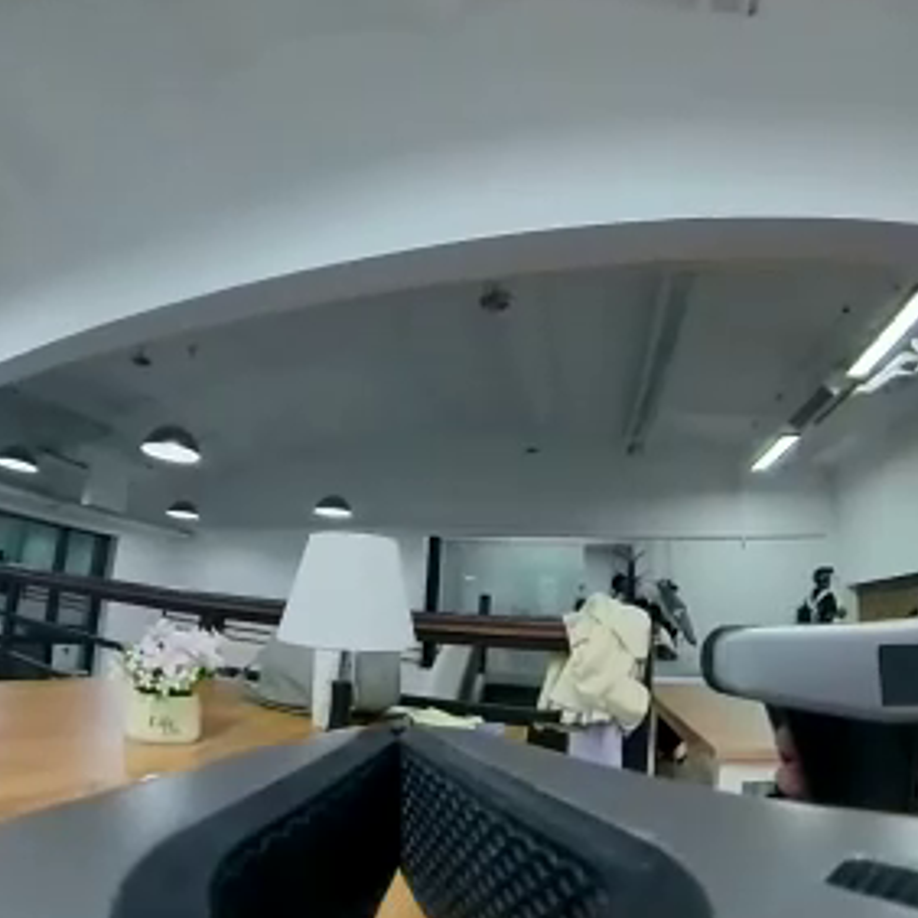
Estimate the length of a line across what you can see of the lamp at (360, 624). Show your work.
True span ≈ 18.2 cm
Opposite edges: (282, 639), (407, 616)
Span in the image = sqrt((407 - 282)^2 + (639 - 616)^2) = 127 px
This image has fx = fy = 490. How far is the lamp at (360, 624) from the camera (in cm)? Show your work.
Depth = focal length * true span / span in the image = 490 * 18.2 / 127 = 70.2 cm
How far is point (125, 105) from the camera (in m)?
2.278
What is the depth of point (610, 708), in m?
0.987
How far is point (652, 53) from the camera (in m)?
1.448
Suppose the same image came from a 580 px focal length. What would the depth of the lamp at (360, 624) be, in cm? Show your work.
Depth = focal length * true span / span in the image = 580 * 18.2 / 127 = 83.1 cm
